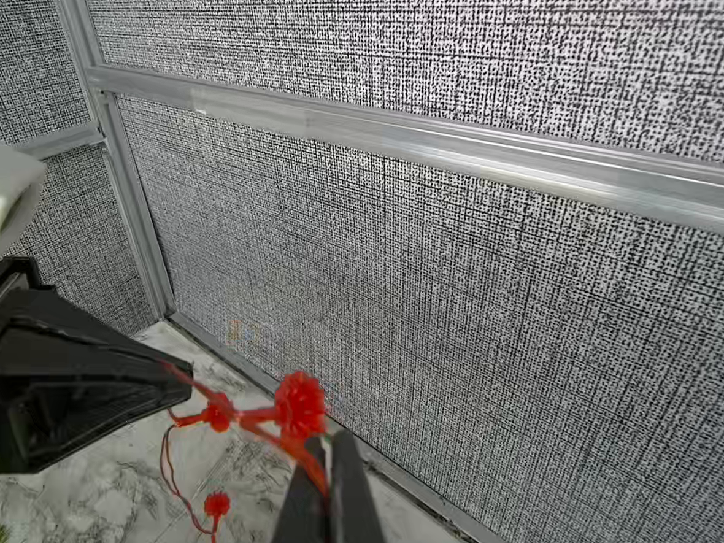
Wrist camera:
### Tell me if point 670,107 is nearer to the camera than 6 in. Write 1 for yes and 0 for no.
0

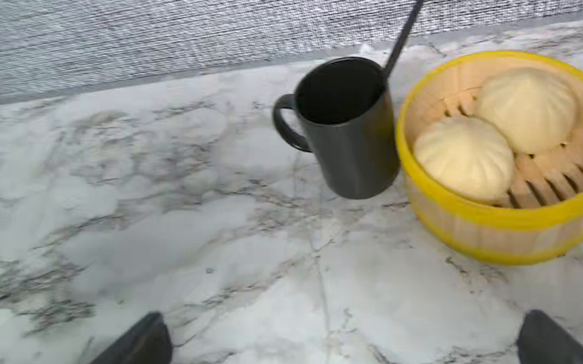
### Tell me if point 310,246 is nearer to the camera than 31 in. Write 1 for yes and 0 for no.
1

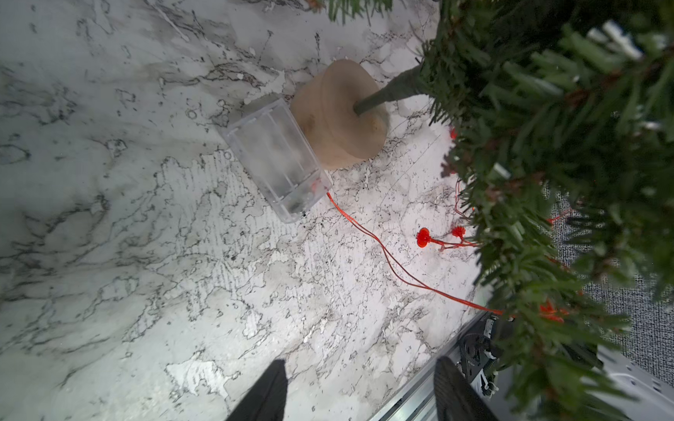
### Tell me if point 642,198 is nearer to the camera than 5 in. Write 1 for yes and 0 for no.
1

